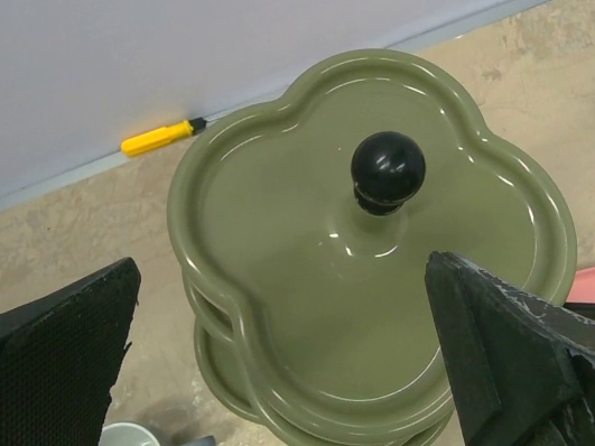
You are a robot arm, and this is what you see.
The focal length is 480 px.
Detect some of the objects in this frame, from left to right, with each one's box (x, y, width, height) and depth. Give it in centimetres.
1. yellow black tool: [121, 118, 86, 39], 54.7 cm
2. olive green tray: [168, 50, 408, 395], 23.5 cm
3. olive green tray: [194, 322, 256, 124], 44.0 cm
4. black ball: [351, 131, 75, 84], 18.6 cm

